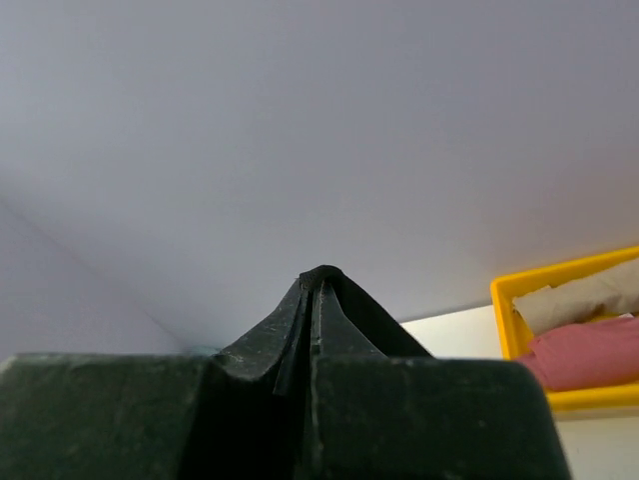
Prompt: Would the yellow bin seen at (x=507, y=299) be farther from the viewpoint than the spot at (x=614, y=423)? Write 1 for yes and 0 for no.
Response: 1

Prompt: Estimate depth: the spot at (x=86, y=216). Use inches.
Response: approx. 30.9 inches

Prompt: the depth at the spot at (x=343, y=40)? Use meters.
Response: approx. 0.488 meters

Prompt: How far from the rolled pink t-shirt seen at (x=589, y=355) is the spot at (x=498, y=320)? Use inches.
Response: approx. 5.8 inches

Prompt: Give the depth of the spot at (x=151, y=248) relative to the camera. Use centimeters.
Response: approx. 82.2 centimeters

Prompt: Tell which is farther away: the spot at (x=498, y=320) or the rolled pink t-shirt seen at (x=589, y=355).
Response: the spot at (x=498, y=320)

